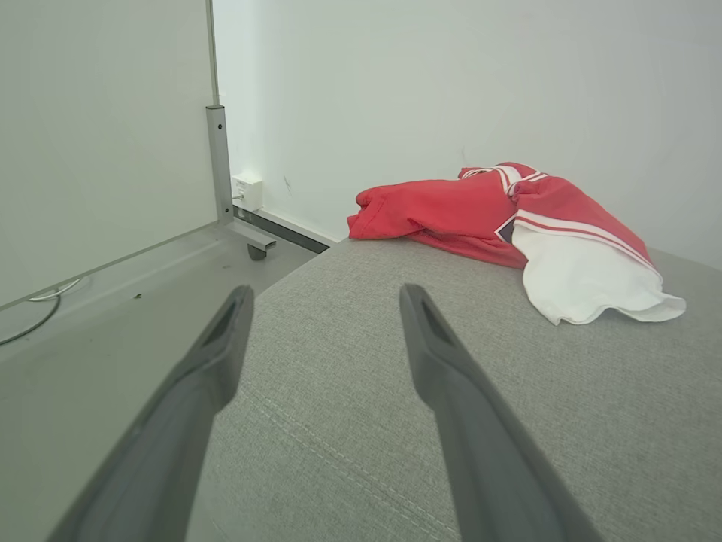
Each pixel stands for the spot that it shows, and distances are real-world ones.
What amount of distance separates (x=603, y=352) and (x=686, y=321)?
0.352ft

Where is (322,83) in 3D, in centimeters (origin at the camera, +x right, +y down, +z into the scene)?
(-8.9, -43.5, 85.1)

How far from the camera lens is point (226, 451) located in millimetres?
230

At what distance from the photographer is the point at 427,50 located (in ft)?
2.36

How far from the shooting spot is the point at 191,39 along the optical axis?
0.76m

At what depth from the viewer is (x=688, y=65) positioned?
551mm

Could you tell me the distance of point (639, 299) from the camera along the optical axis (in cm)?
33.0

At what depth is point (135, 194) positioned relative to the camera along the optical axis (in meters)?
0.76

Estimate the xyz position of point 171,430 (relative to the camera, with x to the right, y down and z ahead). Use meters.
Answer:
(-0.034, 0.029, 0.062)

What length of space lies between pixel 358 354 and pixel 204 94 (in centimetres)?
80.9

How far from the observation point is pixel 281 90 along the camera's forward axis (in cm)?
91.2

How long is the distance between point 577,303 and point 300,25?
831 mm

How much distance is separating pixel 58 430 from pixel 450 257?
61.1cm

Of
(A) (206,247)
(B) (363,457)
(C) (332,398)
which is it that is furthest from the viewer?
(A) (206,247)

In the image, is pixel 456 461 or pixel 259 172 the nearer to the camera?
pixel 456 461

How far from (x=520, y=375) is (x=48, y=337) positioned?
80.9cm

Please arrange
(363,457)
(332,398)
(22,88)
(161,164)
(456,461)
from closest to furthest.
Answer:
(456,461)
(363,457)
(332,398)
(22,88)
(161,164)

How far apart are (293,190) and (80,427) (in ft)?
2.39

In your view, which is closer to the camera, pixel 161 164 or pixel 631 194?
pixel 631 194

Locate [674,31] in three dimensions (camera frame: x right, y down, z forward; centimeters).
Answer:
(44.8, -34.2, 54.6)

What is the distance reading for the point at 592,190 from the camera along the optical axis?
0.66 metres

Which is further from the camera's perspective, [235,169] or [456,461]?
[235,169]

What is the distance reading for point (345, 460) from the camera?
227 millimetres
